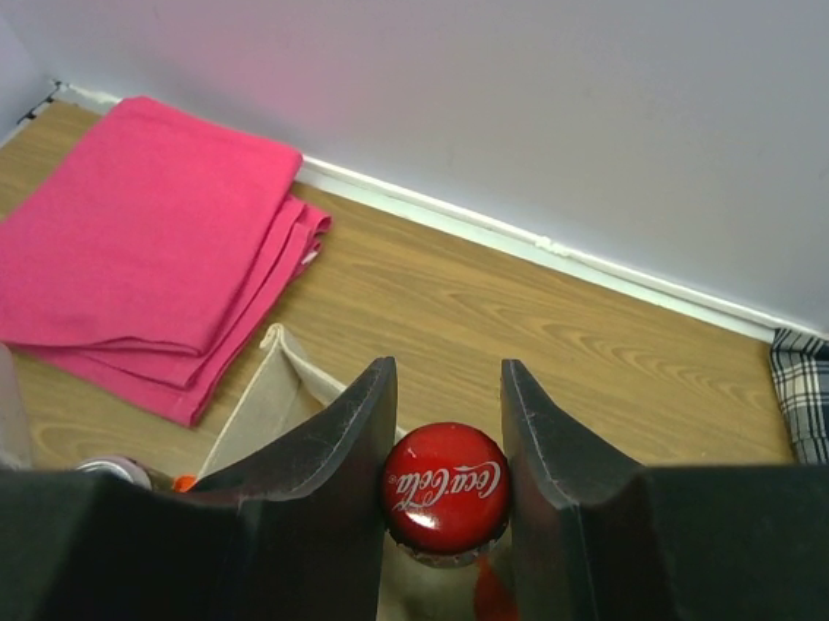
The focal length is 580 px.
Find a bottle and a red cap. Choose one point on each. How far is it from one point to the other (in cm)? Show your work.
Bottle: pixel (459, 550), depth ≈ 10.6 cm
Red cap: pixel (446, 475), depth ≈ 11.1 cm
Difference in the image plane ≈ 1.3 cm
Depth difference = 11.1 − 10.6 = 0.5 cm
Distance = √(difference in the image plane² + depth difference²) = √(1.3² + 0.5²) = 1.4 cm
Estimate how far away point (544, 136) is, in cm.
48.2
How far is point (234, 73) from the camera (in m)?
0.56
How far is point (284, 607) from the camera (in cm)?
6.2
